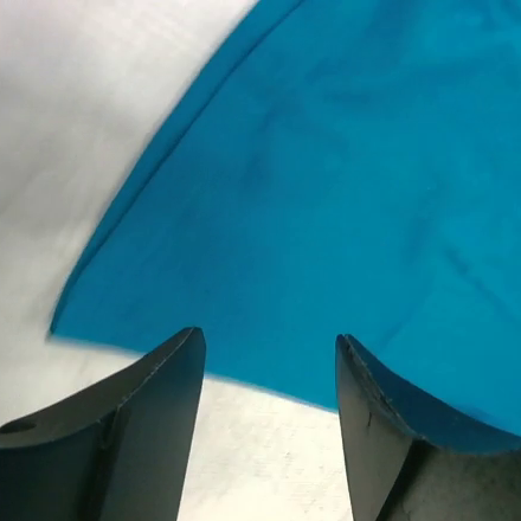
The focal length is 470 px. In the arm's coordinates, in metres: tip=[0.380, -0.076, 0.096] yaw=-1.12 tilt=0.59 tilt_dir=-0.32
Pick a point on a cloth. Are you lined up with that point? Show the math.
Cloth: pixel (423, 178)
Spot straight below the gripper: (201, 254)
Offset right in the picture: about 0.120 m
Offset up in the picture: about 0.023 m
Picture right, in the arm's axes = (cos(yaw), sin(yaw)) = (cos(-1.12), sin(-1.12)) = (0.436, -0.900)
Picture up, in the arm's axes = (-sin(yaw), cos(yaw)) = (0.900, 0.436)
Move = offset right * picture right + offset up * picture up = 0.120 * (0.436, -0.900) + 0.023 * (0.900, 0.436) = (0.073, -0.098) m
Target = tip + move = (0.380, -0.076) + (0.073, -0.098) = (0.453, -0.174) m
Length of the move = sqrt(0.073^2 + (-0.098)^2) = 0.122 m
Lined up (within 0.02 m)? 0.122 >= 0.02, so no
